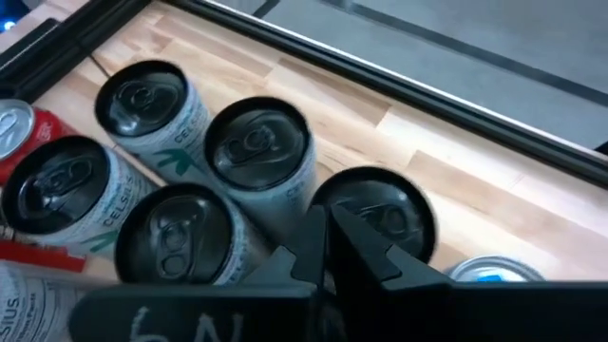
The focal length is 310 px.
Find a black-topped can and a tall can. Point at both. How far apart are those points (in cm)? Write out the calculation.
Black-topped can: pixel (258, 139), depth ≈ 15.3 cm
Tall can: pixel (74, 189), depth ≈ 15.1 cm
Offset in the image plane ≈ 9.4 cm
Depth offset = 15.3 - 15.1 = 0.2 cm
Total distance = √(offset in the image plane² + depth offset²) = √(9.4² + 0.2²) = 9.4 cm
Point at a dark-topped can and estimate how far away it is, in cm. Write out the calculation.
Pixel: (368, 189)
Edge pixels: (331, 176), (435, 231)
Size in pixels = √((435 - 331)² + (231 - 176)²) = 118 px
Real size ≈ 4.9 cm
Distance = focal length · real size / size in pixels = 310 · 4.9 / 118 = 12.9 cm
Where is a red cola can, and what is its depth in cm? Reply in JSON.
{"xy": [30, 124], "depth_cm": 21.3}
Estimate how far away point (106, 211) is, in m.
0.151
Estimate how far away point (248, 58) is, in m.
0.452
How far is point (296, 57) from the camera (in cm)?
44.4
